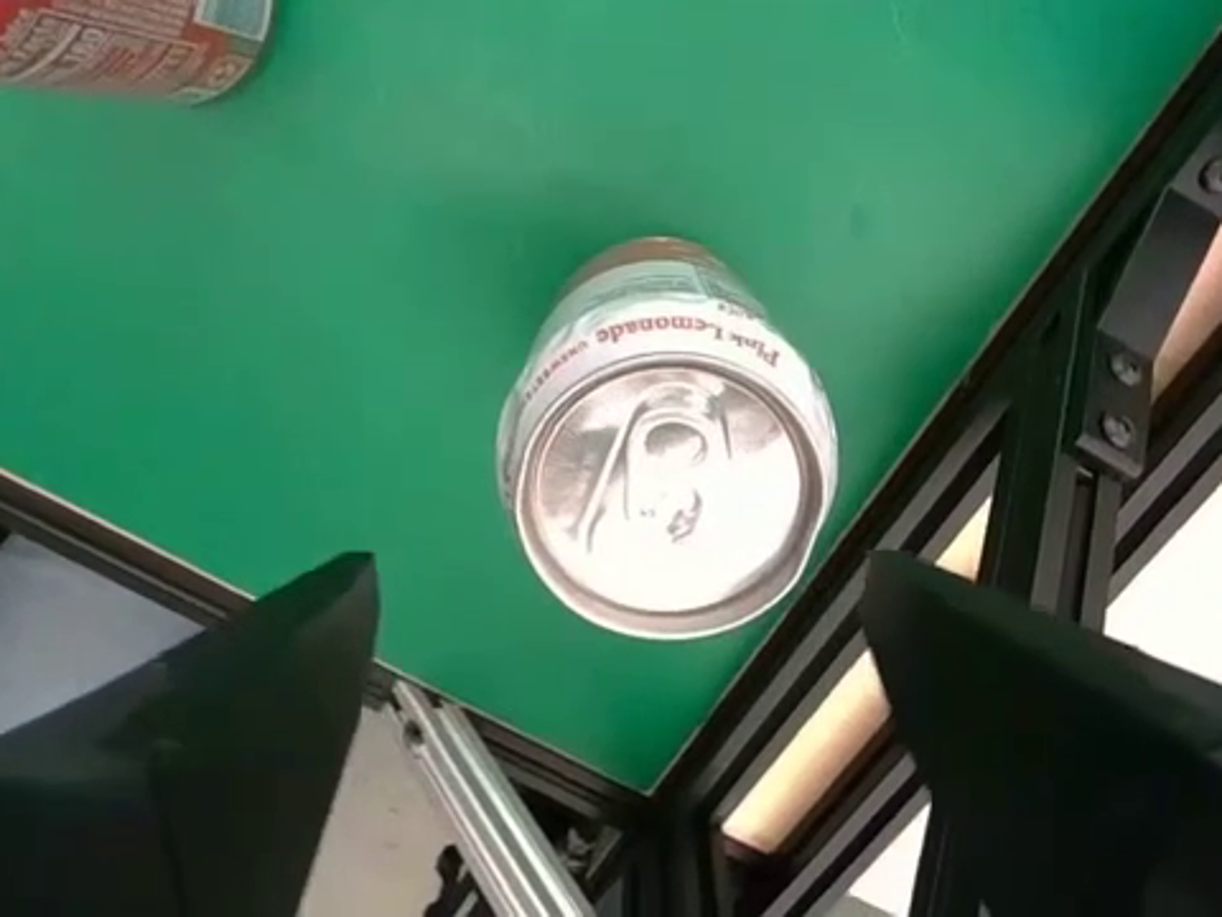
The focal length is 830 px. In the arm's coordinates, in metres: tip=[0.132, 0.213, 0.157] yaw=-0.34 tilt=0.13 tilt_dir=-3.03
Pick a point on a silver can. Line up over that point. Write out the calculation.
Silver can: pixel (663, 429)
Going straight down, the gripper lands at: (646, 471)
Error right in the image ≈ 0.003 m
Error up in the image ≈ 0.007 m
Image right, in the arm's axes = (cos(yaw), sin(yaw)) = (cos(-0.34), sin(-0.34)) = (0.943, -0.333)
Image up, in the arm's axes = (-sin(yaw), cos(yaw)) = (0.333, 0.943)
Move = error right × image right + error up × image up = 0.003 × (0.943, -0.333) + 0.007 × (0.333, 0.943) = (0.005, 0.006) m
Target = tip + move = (0.132, 0.213) + (0.005, 0.006) = (0.137, 0.219) m
Length of the move = √(0.005² + 0.006²) = 0.008 m
Lined up to begin with (within 0.02 m)? 0.008 < 0.02, so yes
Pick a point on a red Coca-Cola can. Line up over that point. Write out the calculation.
Red Coca-Cola can: pixel (171, 49)
Going straight down, the gripper lands at: (646, 471)
Error right in the image ≈ -0.115 m
Error up in the image ≈ 0.070 m
Image right, in the arm's axes = (cos(yaw), sin(yaw)) = (cos(-0.34), sin(-0.34)) = (0.943, -0.333)
Image up, in the arm's axes = (-sin(yaw), cos(yaw)) = (0.333, 0.943)
Move = error right × image right + error up × image up = -0.115 × (0.943, -0.333) + 0.070 × (0.333, 0.943) = (-0.085, 0.104) m
Target = tip + move = (0.132, 0.213) + (-0.085, 0.104) = (0.047, 0.317) m
Length of the move = √((-0.085)² + 0.104²) = 0.134 m
Lined up to begin with (within 0.02 m)? 0.134 ≥ 0.02, so no
